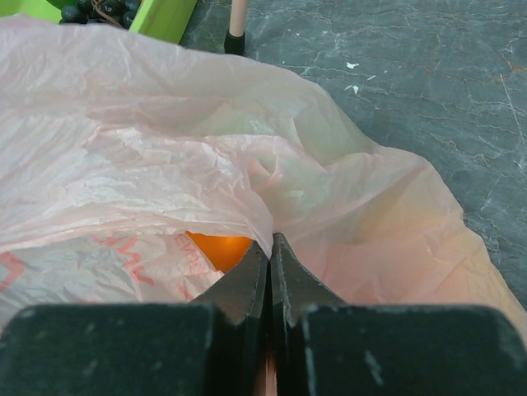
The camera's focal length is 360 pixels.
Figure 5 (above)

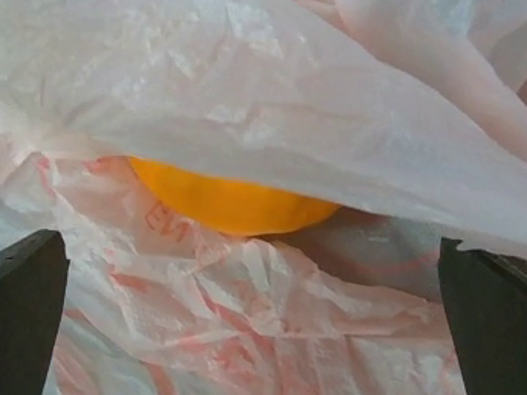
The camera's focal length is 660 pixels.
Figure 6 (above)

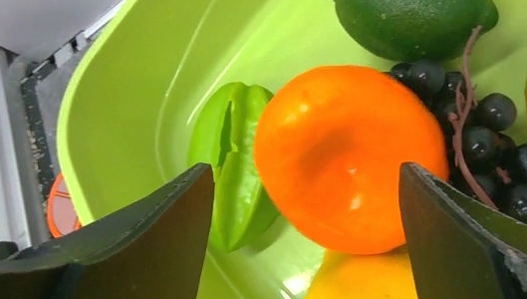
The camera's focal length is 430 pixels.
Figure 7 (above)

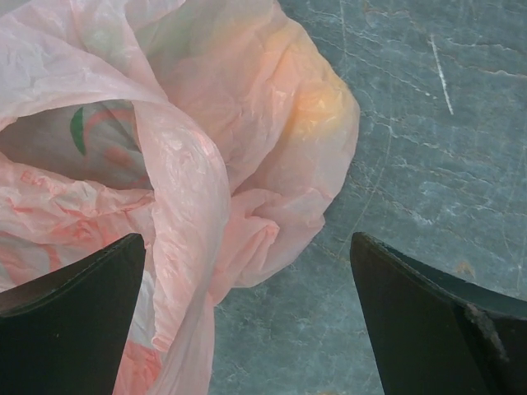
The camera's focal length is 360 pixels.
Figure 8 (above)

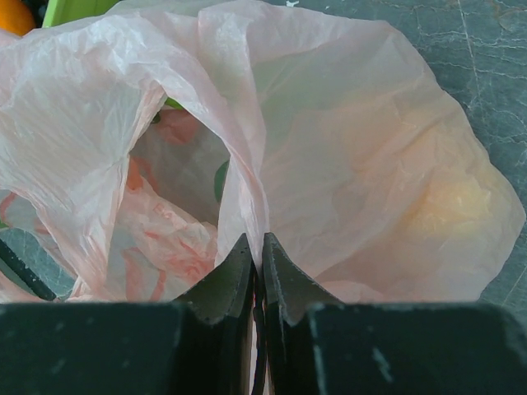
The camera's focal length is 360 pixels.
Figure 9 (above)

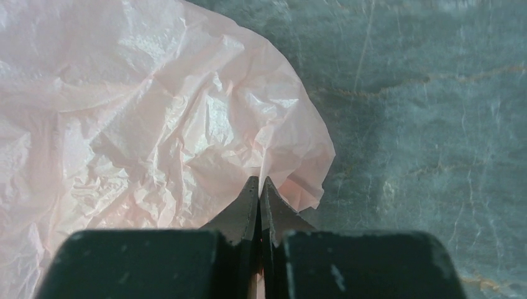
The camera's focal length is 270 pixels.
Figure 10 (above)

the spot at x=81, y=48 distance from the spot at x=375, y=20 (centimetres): 23.3
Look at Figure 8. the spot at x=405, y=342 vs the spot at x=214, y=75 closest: spot at x=405, y=342
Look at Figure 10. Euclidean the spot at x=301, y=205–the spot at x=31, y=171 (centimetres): 23.4
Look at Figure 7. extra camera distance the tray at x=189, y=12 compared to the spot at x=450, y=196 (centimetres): 18.3
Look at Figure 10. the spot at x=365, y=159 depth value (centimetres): 18.6
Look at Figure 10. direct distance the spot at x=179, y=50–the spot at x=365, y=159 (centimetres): 15.0
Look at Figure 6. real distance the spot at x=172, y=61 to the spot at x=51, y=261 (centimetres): 5.3
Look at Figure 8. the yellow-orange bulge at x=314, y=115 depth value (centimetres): 25.0
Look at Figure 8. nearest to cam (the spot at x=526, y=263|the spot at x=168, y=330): spot at x=168, y=330
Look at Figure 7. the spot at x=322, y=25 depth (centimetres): 28.5
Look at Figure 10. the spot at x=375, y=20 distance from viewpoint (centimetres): 18.4
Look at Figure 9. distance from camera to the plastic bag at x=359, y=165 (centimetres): 22.5
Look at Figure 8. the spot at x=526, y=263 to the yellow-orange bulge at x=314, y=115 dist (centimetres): 24.0
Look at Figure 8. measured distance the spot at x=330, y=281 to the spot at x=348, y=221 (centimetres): 5.2
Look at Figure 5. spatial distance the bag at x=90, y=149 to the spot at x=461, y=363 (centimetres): 14.5
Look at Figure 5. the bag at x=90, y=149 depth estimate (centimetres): 14.2
